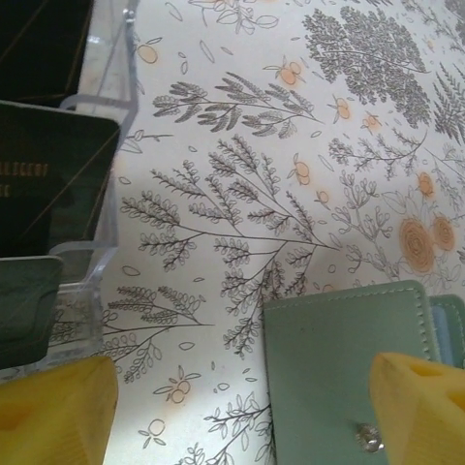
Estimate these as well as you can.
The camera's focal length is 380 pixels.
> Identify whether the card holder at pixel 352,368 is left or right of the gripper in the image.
right
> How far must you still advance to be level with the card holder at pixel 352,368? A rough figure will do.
3 cm
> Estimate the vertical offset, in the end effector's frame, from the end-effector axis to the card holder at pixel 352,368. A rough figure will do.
3 cm down
